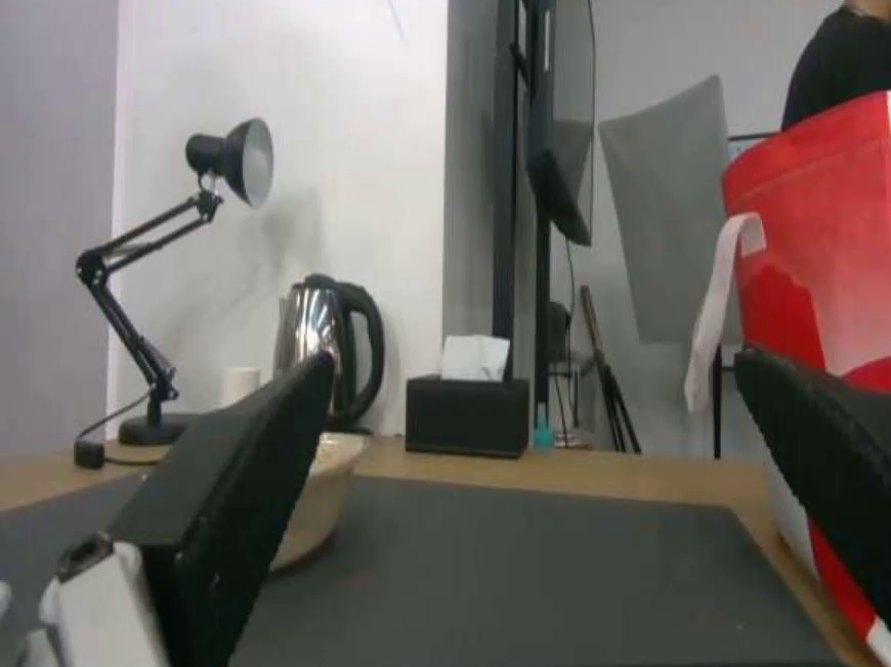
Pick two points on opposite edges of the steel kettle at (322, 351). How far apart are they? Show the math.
Physical span ≈ 19.6 cm
Opposite edges: (274, 346), (384, 359)
Span in the image = √((384 - 274)² + (359 - 346)²) = 111 px
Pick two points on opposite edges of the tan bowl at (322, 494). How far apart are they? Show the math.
Physical span ≈ 13.2 cm
Opposite edges: (296, 561), (347, 435)
Span in the image = √((347 - 296)² + (561 - 435)²) = 136 px
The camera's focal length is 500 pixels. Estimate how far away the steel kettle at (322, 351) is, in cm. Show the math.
Depth = focal length × physical span / span in the image = 500 × 19.6 / 111 = 88.3 cm
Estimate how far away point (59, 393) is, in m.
1.064
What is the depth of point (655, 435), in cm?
303.0
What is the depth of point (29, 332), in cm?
101.3
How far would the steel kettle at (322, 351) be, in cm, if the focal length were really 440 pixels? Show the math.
Depth = focal length × physical span / span in the image = 440 × 19.6 / 111 = 77.7 cm
